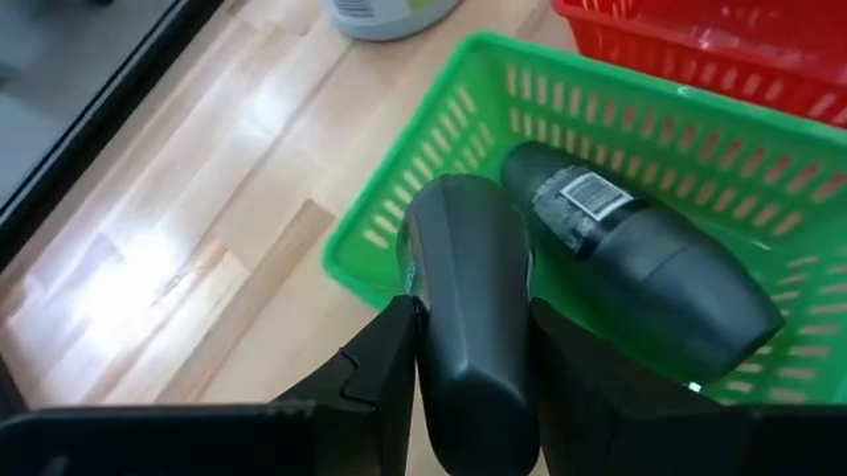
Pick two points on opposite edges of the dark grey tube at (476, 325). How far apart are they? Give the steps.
True size ≈ 2.2 cm
Opposite edges: (427, 327), (528, 323)
Size in the image = √((528 - 427)² + (327 - 323)²) = 101 px
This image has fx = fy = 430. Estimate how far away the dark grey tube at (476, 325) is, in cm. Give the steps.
Distance = focal length · true size / size in the image = 430 · 2.2 / 101 = 9.4 cm
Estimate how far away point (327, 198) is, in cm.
23.8
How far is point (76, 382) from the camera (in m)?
0.25
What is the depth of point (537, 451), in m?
0.09
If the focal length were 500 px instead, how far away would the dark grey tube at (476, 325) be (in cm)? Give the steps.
Distance = focal length · true size / size in the image = 500 · 2.2 / 101 = 10.9 cm
